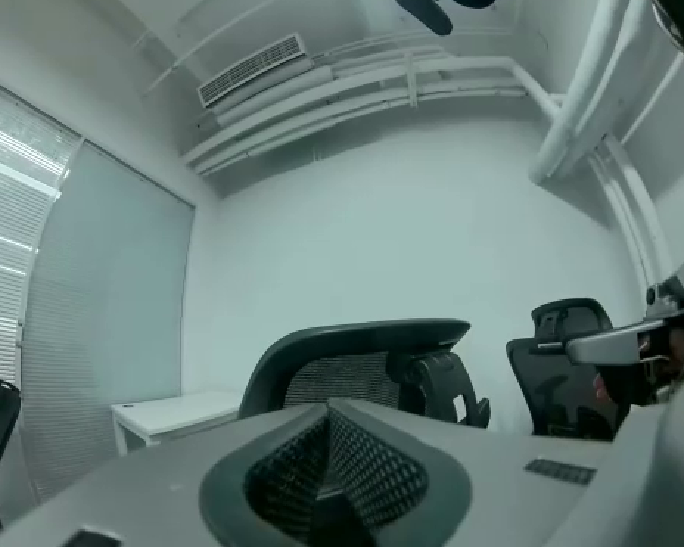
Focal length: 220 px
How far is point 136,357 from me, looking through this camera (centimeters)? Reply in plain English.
The camera is 101cm from point 136,357.
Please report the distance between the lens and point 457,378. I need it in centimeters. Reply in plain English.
Around 19cm.
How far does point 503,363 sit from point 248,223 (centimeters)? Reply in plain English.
Roughly 214cm.
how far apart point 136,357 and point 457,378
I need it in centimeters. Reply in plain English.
Looks like 167cm.
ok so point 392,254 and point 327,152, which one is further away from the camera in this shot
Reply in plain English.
The farther one is point 327,152.
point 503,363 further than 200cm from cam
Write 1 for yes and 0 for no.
0
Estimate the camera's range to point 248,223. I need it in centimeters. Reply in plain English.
Approximately 185cm.
